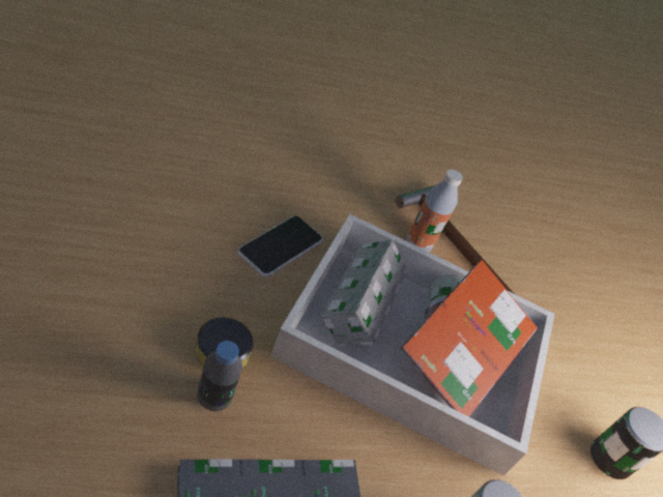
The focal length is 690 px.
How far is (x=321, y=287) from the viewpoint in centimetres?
120.8

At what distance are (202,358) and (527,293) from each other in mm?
656

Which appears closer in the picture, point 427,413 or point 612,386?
point 427,413

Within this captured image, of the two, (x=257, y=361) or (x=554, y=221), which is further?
(x=554, y=221)

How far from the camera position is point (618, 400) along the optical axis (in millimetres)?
1222

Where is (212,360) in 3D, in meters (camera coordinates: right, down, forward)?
(-0.160, 0.152, 0.940)

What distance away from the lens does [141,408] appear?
38.24 inches

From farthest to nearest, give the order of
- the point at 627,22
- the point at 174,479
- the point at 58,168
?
1. the point at 627,22
2. the point at 58,168
3. the point at 174,479

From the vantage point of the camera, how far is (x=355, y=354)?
3.709 feet

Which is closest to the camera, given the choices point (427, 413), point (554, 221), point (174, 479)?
point (174, 479)

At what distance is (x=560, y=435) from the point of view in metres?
1.136

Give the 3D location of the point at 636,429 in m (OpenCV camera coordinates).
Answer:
(0.458, 0.271, 1.043)

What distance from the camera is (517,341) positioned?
1140 mm

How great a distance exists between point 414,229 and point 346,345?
305mm

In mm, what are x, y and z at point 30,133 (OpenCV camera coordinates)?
(-552, -212, 1274)

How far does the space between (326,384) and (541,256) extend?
0.596 meters

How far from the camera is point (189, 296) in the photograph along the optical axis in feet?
3.683

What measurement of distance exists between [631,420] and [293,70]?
3.462 feet

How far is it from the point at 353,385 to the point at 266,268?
26.7cm

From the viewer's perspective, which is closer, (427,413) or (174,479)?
(174,479)

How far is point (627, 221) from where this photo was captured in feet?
5.248

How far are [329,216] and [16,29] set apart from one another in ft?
2.579

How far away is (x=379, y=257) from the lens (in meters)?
1.167
